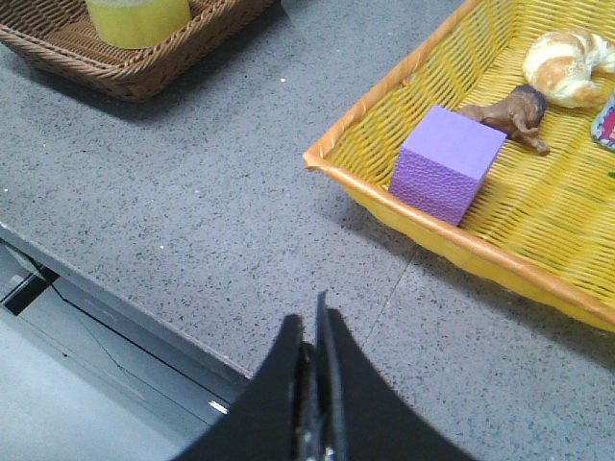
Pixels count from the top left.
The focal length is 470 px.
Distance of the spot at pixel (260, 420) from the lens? 71 millimeters
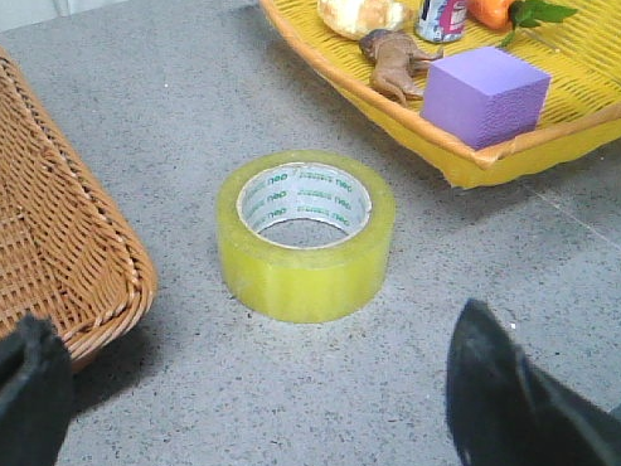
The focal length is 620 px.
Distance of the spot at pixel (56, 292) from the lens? 360 millimeters
